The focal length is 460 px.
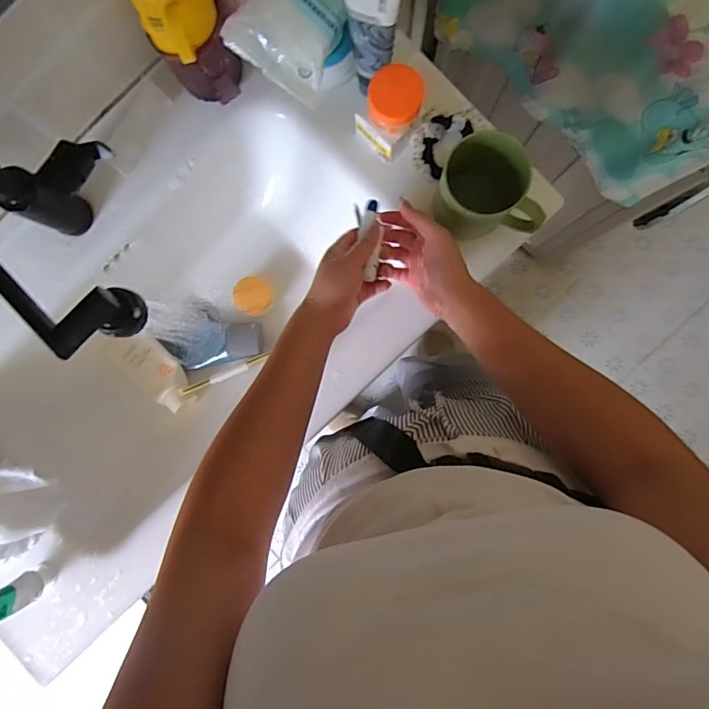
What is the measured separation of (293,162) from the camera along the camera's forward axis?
23.89 inches

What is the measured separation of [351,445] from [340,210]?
1.083 ft

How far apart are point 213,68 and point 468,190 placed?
1.009 feet

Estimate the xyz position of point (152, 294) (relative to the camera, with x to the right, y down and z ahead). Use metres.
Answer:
(-0.299, -0.088, 0.669)

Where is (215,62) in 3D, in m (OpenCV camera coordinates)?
(-0.147, -0.304, 0.482)

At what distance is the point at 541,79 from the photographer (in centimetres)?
81.0

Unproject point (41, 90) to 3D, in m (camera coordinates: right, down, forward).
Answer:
(-0.338, -0.284, 0.489)

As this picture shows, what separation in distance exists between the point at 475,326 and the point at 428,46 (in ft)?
2.63

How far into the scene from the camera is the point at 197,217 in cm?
63.1

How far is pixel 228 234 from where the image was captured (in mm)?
668

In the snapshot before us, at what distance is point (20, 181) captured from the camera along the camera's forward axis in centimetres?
45.7

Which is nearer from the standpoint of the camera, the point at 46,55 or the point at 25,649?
the point at 46,55

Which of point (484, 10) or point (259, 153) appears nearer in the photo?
point (259, 153)

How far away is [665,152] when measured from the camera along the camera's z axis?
721mm

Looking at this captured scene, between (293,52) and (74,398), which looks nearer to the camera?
(293,52)

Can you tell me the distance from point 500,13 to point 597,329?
0.99 metres

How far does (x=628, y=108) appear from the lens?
2.359 ft

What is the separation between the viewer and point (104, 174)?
1.844ft

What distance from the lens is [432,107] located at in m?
0.55

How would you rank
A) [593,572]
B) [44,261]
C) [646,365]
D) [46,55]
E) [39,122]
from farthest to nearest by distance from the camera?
[646,365]
[44,261]
[39,122]
[46,55]
[593,572]

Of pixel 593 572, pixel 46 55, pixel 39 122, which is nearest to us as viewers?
pixel 593 572

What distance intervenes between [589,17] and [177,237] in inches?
25.43
